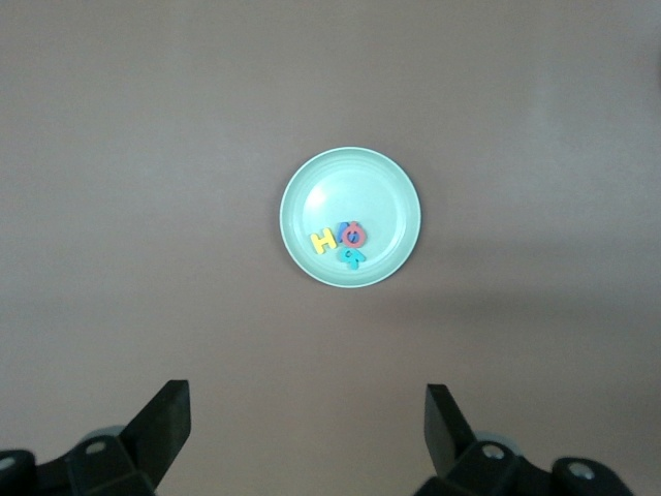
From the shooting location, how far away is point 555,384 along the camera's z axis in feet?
2.027

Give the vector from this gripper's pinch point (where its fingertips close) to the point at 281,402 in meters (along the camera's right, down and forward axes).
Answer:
(-0.073, 0.175, 0.468)

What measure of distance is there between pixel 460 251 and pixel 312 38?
0.376 metres

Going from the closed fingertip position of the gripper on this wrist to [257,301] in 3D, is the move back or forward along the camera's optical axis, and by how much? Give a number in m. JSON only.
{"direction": "forward", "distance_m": 0.450}

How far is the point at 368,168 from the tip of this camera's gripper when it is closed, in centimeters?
45.8

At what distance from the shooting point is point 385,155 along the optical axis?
23.01 inches

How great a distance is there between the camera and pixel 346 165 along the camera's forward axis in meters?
0.581

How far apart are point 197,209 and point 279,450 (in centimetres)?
40.3

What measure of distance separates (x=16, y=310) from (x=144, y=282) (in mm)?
214

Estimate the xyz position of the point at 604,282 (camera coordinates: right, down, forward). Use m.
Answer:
(0.408, 0.046, 0.598)

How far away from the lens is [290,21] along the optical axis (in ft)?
1.864

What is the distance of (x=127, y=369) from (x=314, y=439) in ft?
1.045

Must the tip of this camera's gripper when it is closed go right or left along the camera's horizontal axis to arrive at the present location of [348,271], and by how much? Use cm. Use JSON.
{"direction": "right", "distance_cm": 3.2}

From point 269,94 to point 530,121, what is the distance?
38.0cm

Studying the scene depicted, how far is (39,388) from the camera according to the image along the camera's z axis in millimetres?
640

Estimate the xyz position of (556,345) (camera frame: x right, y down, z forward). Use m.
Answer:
(0.342, 0.143, 0.611)

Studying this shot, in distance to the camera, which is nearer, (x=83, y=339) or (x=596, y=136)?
(x=596, y=136)

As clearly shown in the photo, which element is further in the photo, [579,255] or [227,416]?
[227,416]

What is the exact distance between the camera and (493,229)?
59.3 centimetres

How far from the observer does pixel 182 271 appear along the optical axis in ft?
2.009

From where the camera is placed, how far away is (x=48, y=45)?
22.87 inches

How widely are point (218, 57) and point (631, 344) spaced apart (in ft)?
2.475

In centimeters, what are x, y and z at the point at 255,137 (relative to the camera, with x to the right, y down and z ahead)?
(-11.5, -16.8, 58.7)

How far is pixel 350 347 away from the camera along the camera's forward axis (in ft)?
2.032
